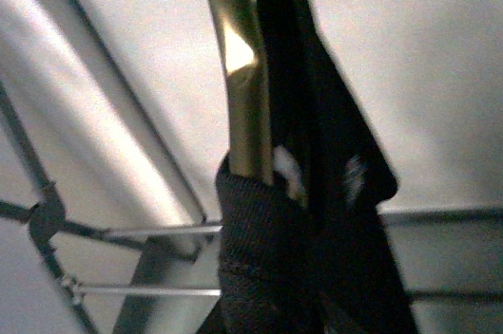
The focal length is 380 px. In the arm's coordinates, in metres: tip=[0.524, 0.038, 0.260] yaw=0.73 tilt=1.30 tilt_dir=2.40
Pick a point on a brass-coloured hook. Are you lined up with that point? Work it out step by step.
Brass-coloured hook: at (246, 80)
Spot straight below the gripper: (262, 301)
Gap right in the picture ≈ 0.011 m (measured parallel to the ground, though from here the point appears left of the landing spot)
Gap up in the picture ≈ 0.026 m
Picture right, in the arm's axes = (cos(yaw), sin(yaw)) = (cos(0.73), sin(0.73)) = (0.745, 0.667)
Picture up, in the arm's axes = (-sin(yaw), cos(yaw)) = (-0.667, 0.745)
Move = gap right · picture right + gap up · picture up = 0.011 · (0.745, 0.667) + 0.026 · (-0.667, 0.745) = (-0.009, 0.027) m
Target = tip + move = (0.524, 0.038) + (-0.009, 0.027) = (0.515, 0.065) m
Length of the move = √((-0.009)² + 0.027²) = 0.028 m
Lined up (within 0.02 m)? 0.028 ≥ 0.02, so no
